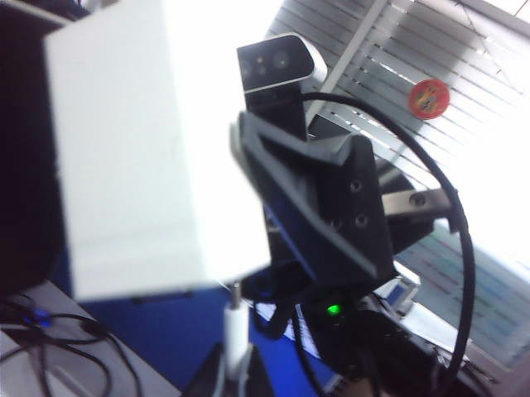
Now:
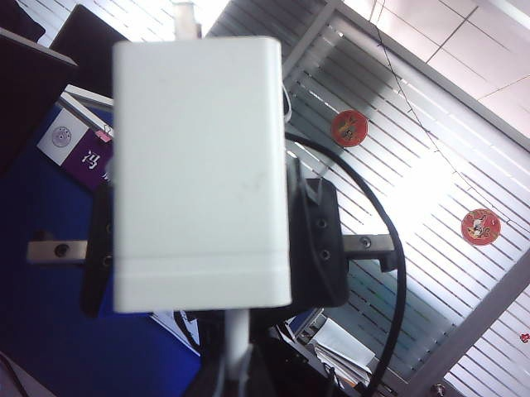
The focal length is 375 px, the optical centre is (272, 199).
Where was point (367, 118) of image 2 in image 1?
[449, 86]
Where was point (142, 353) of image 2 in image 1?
hidden
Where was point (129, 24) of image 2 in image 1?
hidden
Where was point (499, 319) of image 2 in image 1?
out of view
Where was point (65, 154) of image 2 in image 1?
hidden
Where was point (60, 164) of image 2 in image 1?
hidden
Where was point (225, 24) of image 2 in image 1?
[289, 7]
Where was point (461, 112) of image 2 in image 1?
out of view
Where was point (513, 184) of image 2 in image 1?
out of view
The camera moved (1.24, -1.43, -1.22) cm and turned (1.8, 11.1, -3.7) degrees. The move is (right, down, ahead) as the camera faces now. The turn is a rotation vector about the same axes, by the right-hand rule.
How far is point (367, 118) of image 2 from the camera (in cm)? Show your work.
Same point in image 1: (449, 86)
Lens distortion: small
Without the rotation = (449, 86) rotated by (-1.8, -11.1, 3.7) degrees = (372, 114)
Shift in x = 372 - 367 = 5 px, too small to triangulate
Depth: about 181.8 cm
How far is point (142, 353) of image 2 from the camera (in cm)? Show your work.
Same point in image 1: hidden, so can't triangulate
Depth: about 68.0 cm
